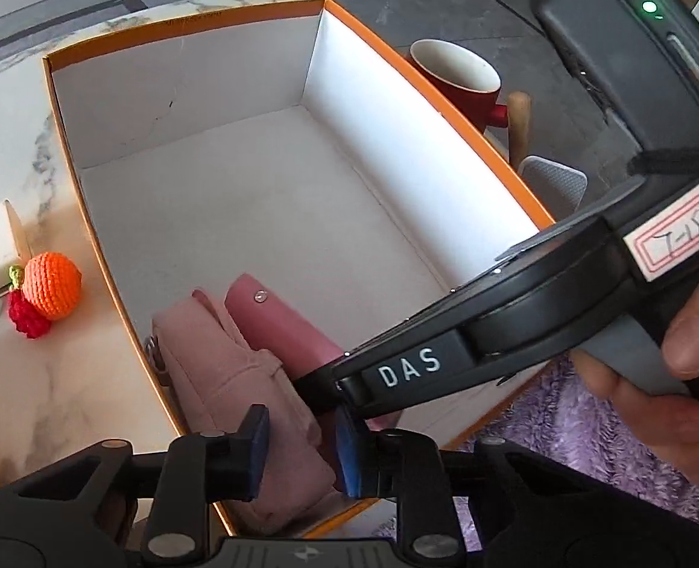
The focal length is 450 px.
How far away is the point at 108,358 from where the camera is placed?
9.38 inches

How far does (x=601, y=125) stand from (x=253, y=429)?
5.628ft

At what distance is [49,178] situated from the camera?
0.286m

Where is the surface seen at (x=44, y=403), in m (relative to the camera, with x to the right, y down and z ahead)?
(-0.178, 0.069, 0.214)

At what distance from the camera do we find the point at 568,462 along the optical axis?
177 millimetres

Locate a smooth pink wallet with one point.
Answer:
(286, 327)

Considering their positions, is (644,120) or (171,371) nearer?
(644,120)

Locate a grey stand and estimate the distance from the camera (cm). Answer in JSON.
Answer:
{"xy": [555, 185], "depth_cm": 29.6}

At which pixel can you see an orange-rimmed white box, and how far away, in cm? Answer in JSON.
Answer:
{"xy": [186, 23], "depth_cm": 24.5}

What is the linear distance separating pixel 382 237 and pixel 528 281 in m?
0.249

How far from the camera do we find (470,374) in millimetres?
99

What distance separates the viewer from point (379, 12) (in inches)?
52.59

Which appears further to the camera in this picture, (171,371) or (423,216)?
(423,216)

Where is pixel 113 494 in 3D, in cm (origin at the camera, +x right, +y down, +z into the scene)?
(-4.3, 3.9, 6.9)

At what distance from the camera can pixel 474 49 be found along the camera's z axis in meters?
1.371

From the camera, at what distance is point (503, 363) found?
0.093 metres

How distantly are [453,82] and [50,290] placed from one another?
1.139 feet

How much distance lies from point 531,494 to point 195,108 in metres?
0.333

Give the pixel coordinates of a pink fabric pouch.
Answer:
(220, 363)

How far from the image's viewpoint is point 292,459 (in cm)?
13.3

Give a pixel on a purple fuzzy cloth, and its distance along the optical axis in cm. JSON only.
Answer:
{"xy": [576, 435], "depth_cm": 17.8}

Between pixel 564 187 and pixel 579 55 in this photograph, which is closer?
pixel 579 55

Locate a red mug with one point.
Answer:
(455, 79)
